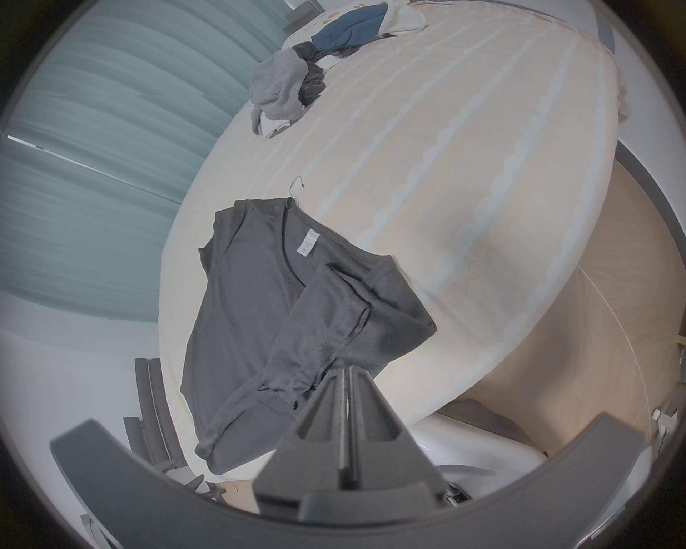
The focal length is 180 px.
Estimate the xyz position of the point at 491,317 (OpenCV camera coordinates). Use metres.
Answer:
(0.114, 0.032, 0.116)

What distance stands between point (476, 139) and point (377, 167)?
0.115 m

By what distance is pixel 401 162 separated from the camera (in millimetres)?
181

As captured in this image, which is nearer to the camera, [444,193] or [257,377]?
[444,193]

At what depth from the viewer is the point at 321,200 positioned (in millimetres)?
231

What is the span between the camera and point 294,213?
0.245 metres

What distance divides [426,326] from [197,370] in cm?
50.0

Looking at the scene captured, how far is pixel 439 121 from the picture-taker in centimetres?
16.2

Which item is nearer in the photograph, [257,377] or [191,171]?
[257,377]

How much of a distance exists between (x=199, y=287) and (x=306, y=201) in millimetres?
384

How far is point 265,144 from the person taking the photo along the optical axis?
0.386 m

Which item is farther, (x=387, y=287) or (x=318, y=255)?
(x=318, y=255)

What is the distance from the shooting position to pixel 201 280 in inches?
16.13

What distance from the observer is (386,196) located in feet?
0.603

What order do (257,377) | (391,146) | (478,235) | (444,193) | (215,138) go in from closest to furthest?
(478,235) → (444,193) → (391,146) → (257,377) → (215,138)

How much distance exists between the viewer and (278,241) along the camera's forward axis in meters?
0.249

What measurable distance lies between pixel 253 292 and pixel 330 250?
0.146 meters

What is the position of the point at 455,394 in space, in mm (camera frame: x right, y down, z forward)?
(95, 101, 125)

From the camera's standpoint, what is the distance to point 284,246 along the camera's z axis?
0.802 ft

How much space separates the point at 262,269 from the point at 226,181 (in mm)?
435

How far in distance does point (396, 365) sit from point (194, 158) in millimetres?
1709

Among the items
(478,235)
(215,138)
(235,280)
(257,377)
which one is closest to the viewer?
(478,235)

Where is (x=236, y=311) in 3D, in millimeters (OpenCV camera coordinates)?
(-174, 59, 275)
